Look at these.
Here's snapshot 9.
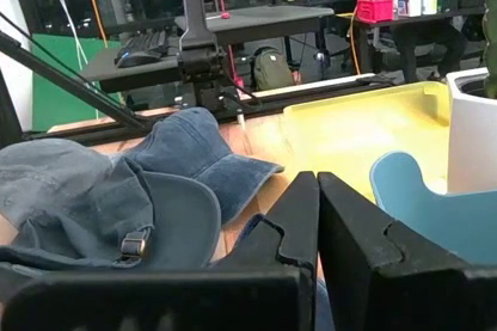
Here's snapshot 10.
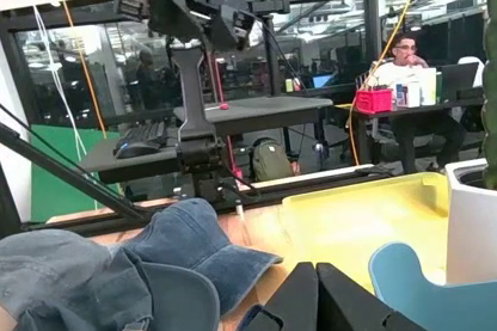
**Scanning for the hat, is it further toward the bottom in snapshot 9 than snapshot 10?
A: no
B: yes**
A

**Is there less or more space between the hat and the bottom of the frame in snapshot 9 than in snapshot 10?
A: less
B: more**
B

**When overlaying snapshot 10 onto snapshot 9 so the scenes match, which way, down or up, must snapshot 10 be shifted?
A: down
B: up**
B

